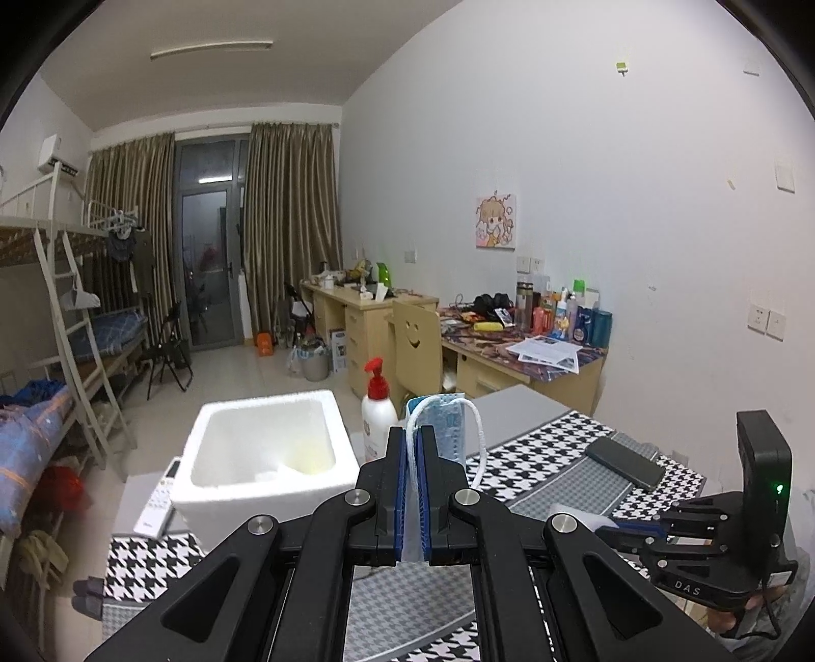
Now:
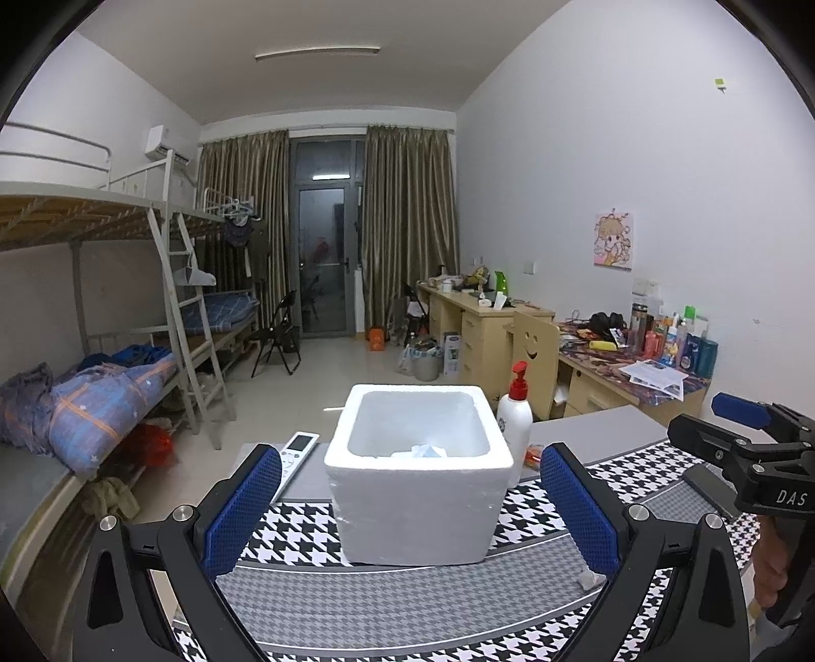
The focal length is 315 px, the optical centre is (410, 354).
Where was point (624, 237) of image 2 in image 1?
[507, 217]
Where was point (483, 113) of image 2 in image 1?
[369, 105]
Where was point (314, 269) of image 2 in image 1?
[201, 277]
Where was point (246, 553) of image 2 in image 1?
[143, 593]
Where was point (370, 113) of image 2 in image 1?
[256, 110]
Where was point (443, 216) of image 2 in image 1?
[325, 211]
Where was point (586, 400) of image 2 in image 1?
[474, 383]
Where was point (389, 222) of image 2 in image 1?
[271, 222]
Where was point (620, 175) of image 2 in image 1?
[503, 158]
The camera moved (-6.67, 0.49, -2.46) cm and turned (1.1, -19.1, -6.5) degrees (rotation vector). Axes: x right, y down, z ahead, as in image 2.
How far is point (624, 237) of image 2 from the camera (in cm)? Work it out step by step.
In image 1: (507, 217)
Lens distortion: too large to triangulate
Depth: about 127.7 cm
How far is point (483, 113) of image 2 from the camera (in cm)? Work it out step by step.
In image 1: (369, 105)
Lens distortion: too large to triangulate
Depth: about 256.1 cm
